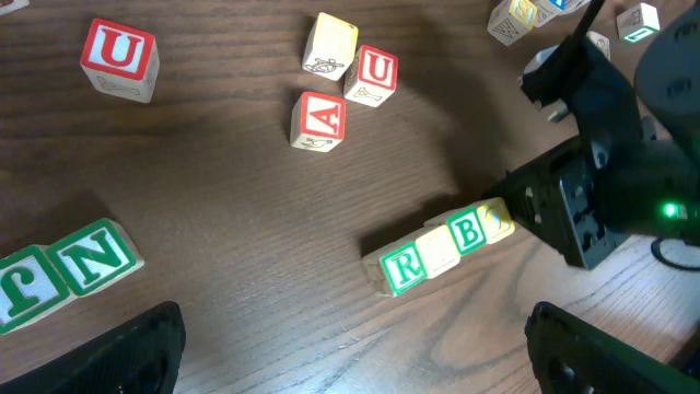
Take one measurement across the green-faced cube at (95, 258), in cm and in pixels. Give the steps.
Actual size ~ 3.1 cm
Opposite edges: (79, 230), (110, 284)
Size in pixels = sqrt((110 - 79)**2 + (284 - 230)**2) = 62 px
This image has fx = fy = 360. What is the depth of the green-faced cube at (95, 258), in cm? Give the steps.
Distance = focal length * actual size / size in pixels = 360 * 3.1 / 62 = 18.0 cm
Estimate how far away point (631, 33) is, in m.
0.43
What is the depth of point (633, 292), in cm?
37.5
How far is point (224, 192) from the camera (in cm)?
23.2
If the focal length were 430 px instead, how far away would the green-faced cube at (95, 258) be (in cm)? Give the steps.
Distance = focal length * actual size / size in pixels = 430 * 3.1 / 62 = 21.5 cm
